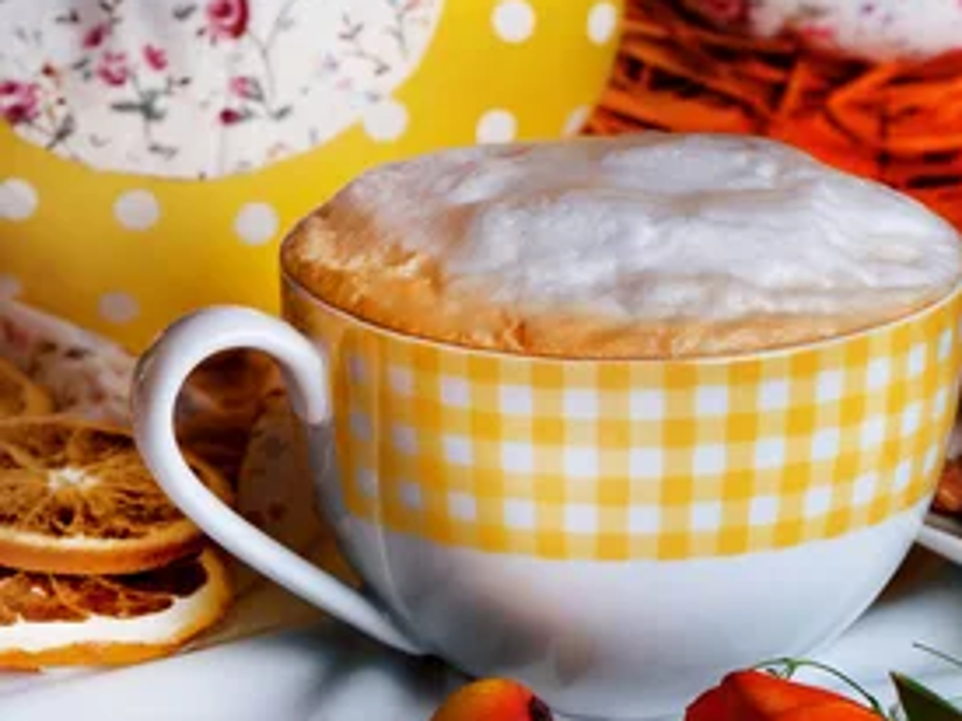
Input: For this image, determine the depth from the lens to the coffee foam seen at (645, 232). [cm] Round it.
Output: 52cm
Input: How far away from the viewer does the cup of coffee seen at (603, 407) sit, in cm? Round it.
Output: 50cm
